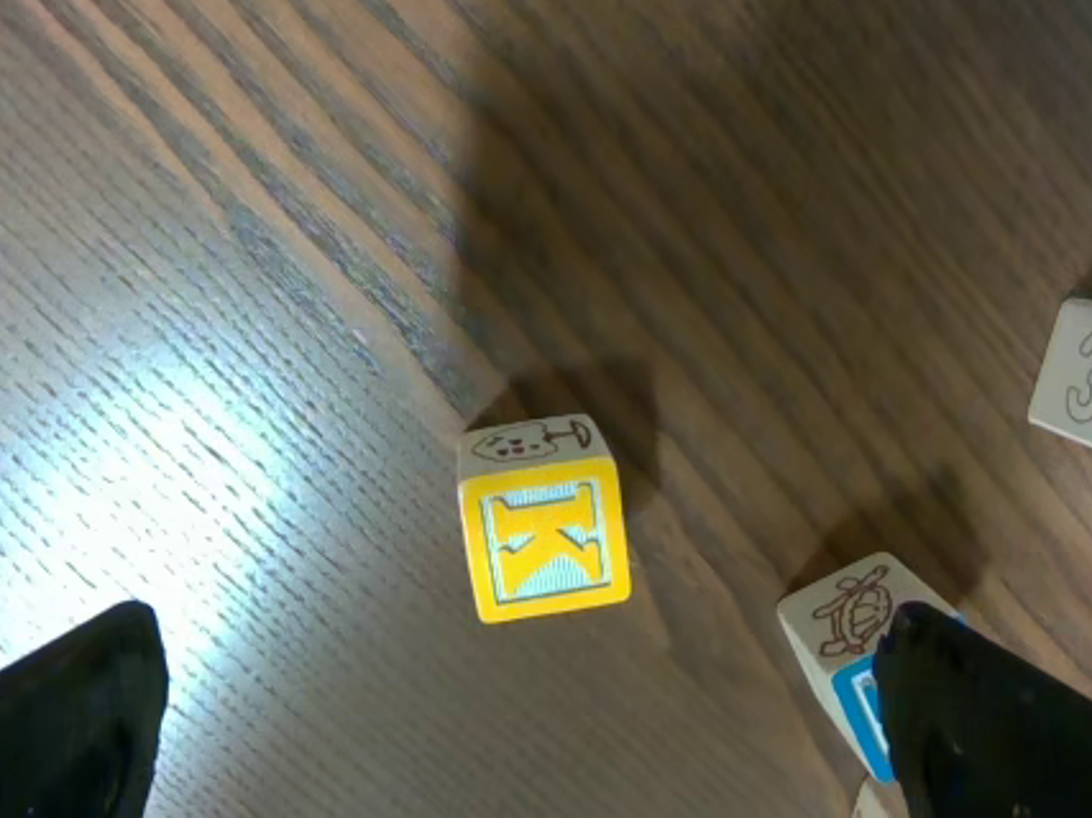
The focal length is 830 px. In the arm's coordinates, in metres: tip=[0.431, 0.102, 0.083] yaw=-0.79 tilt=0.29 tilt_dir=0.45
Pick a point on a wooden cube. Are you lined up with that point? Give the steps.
Wooden cube: pixel (540, 497)
Spot straight below the gripper: (478, 484)
Gap right in the image ≈ 0.011 m
Gap up in the image ≈ -0.003 m
Image right, in the arm's axes = (cos(yaw), sin(yaw)) = (cos(-0.79), sin(-0.79)) = (0.704, -0.710)
Image up, in the arm's axes = (-sin(yaw), cos(yaw)) = (0.710, 0.704)
Move = gap right * image right + gap up * image up = 0.011 * (0.704, -0.710) + (-0.003) * (0.710, 0.704) = (0.006, -0.010) m
Goal = tip + move = (0.431, 0.102) + (0.006, -0.010) = (0.437, 0.092) m
Length of the move = sqrt(0.006^2 + (-0.010)^2) = 0.012 m
Lined up (within 0.02 m)? 0.012 < 0.02, so yes
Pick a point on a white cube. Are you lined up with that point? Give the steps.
White cube: pixel (834, 614)
Spot straight below the gripper: (478, 484)
Gap right in the image ≈ 0.079 m
Gap up in the image ≈ -0.038 m
Image right, in the arm's axes = (cos(yaw), sin(yaw)) = (cos(-0.79), sin(-0.79)) = (0.704, -0.710)
Image up, in the arm's axes = (-sin(yaw), cos(yaw)) = (0.710, 0.704)
Move = gap right * image right + gap up * image up = 0.079 * (0.704, -0.710) + (-0.038) * (0.710, 0.704) = (0.029, -0.083) m
Goal = tip + move = (0.431, 0.102) + (0.029, -0.083) = (0.460, 0.019) m
Length of the move = sqrt(0.029^2 + (-0.083)^2) = 0.088 m
Lined up (within 0.02 m)? 0.088 >= 0.02, so no
